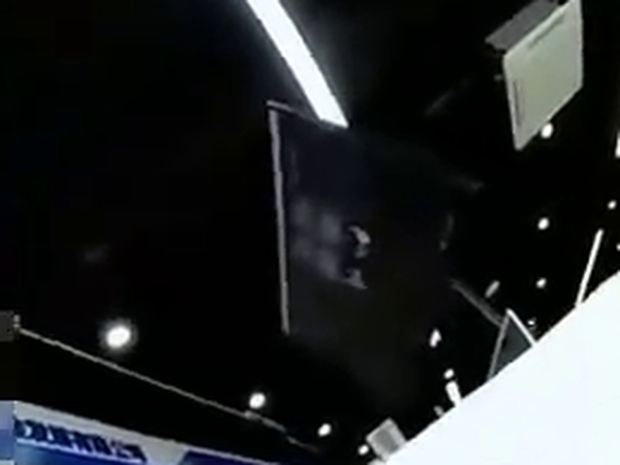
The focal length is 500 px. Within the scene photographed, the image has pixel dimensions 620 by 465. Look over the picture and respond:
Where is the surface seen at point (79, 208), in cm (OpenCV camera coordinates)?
(-112.8, -16.4, 233.5)

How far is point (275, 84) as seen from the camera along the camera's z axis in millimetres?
2554

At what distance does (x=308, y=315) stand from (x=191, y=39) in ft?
5.30

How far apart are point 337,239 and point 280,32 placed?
1.30 metres

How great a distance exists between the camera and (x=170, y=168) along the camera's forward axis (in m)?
2.51

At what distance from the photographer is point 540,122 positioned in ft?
11.37

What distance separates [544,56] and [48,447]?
376.8 cm

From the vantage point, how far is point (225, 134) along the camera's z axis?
2577 millimetres

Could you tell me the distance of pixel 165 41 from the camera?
210.0 cm

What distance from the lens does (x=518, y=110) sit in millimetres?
3220

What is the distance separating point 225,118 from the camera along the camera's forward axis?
2519 millimetres

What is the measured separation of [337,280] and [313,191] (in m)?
0.19

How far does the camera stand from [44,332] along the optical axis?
2.59 m

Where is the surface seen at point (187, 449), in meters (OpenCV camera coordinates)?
(-0.858, 1.509, 3.212)

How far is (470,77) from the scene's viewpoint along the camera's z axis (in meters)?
3.26

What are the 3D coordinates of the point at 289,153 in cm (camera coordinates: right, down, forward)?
(-3.2, -13.4, 84.7)
